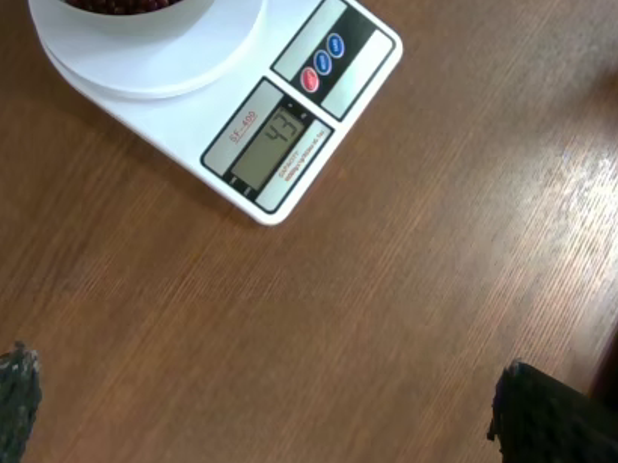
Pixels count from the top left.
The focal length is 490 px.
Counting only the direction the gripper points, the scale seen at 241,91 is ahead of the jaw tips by 23.0 cm.
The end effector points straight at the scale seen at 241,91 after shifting 2.0 cm to the left and 0.7 cm up.
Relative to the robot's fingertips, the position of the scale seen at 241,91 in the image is higher.
